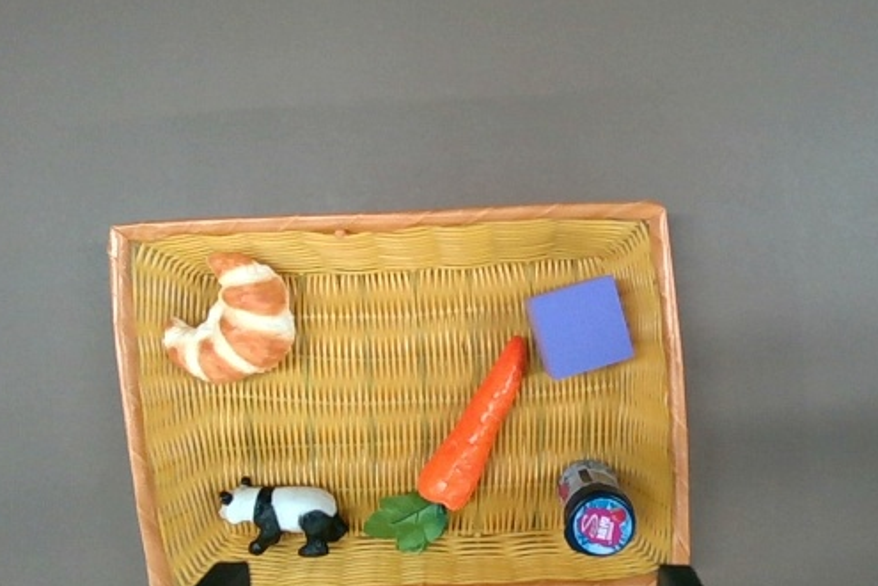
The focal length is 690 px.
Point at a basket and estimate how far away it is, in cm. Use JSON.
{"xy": [410, 300], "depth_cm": 54.5}
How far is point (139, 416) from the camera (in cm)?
49.2
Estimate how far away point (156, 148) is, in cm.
53.8
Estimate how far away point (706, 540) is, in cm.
56.6
